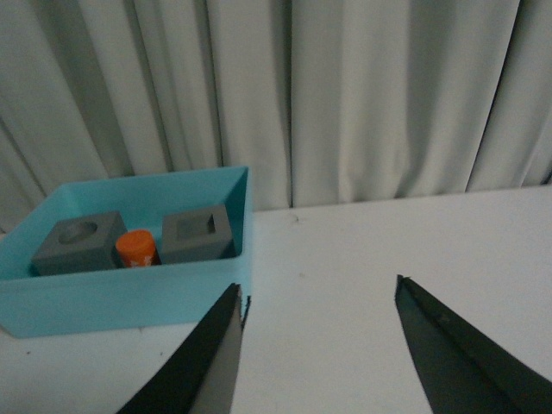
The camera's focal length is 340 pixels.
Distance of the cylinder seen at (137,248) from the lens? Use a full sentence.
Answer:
From where the picture was taken, the cylinder seen at (137,248) is about 438 millimetres away.
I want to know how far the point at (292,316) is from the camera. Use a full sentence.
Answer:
From the lens, the point at (292,316) is about 432 millimetres away.
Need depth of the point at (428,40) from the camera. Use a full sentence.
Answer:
The camera's distance to the point at (428,40) comes out to 480 millimetres.
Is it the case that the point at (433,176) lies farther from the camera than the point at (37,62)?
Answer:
Yes
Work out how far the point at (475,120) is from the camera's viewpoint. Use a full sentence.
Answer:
In this image, the depth of the point at (475,120) is roughly 538 millimetres.
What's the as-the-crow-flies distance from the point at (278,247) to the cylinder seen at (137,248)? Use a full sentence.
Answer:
The real-world distance between the point at (278,247) and the cylinder seen at (137,248) is approximately 211 millimetres.
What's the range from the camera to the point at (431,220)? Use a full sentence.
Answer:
The z-distance from the camera to the point at (431,220) is 579 millimetres.
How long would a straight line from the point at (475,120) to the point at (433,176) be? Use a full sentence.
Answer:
A straight line from the point at (475,120) to the point at (433,176) would be 116 millimetres long.
